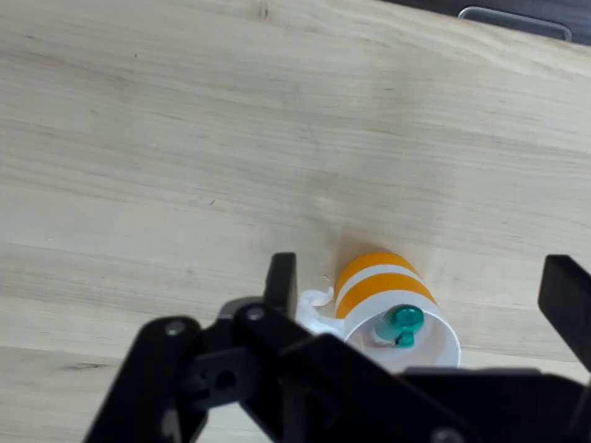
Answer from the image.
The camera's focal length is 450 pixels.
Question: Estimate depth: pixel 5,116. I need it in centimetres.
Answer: about 29.7 cm

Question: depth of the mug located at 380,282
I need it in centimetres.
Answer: about 29.1 cm

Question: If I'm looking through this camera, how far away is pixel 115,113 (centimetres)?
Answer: about 29.5 cm

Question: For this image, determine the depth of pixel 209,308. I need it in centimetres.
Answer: about 34.3 cm

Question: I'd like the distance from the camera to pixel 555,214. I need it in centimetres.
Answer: about 31.5 cm

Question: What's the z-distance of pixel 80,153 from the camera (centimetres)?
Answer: about 30.4 cm

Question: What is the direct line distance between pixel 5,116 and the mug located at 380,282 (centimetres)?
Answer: about 25.5 cm

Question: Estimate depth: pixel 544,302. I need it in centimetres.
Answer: about 15.0 cm

